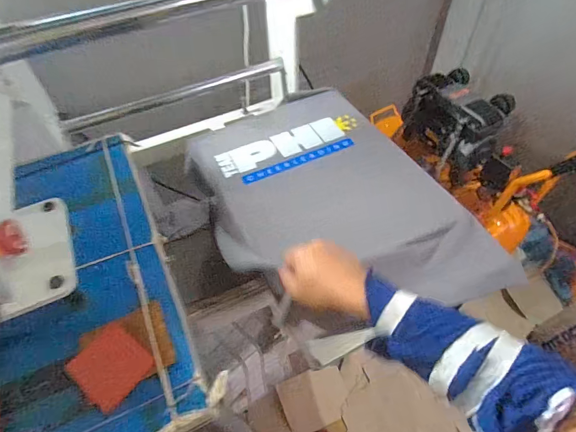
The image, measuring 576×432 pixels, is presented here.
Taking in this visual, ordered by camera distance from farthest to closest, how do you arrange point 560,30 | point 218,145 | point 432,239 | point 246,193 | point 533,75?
point 533,75 > point 560,30 > point 218,145 > point 246,193 > point 432,239

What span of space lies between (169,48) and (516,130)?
1.56 metres

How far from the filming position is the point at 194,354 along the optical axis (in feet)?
1.60

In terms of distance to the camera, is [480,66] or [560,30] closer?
[560,30]

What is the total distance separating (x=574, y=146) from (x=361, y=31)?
1.02 meters

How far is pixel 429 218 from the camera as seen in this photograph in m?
0.76

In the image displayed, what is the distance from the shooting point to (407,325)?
365 mm

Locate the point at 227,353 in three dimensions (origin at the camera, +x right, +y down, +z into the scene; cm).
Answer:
(-18.9, 42.6, 110.3)

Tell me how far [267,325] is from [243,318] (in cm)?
8.3

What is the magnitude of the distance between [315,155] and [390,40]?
1043mm

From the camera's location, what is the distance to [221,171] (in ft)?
2.54

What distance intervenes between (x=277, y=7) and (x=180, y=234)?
625 millimetres

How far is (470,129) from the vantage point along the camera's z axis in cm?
106.0

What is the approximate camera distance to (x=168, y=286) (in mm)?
563

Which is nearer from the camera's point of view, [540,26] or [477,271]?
[477,271]

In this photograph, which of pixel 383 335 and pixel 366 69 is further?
pixel 366 69

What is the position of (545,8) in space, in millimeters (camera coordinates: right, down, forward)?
(886, -714, 1262)

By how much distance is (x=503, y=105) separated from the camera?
1.05 m

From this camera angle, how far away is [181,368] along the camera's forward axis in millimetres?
468

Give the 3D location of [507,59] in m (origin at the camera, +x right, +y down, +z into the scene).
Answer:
(0.883, -0.629, 1.470)

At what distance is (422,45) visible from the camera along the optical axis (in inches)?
59.83

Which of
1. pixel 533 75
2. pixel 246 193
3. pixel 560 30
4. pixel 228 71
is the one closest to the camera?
pixel 246 193

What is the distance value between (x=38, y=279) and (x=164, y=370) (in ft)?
0.68
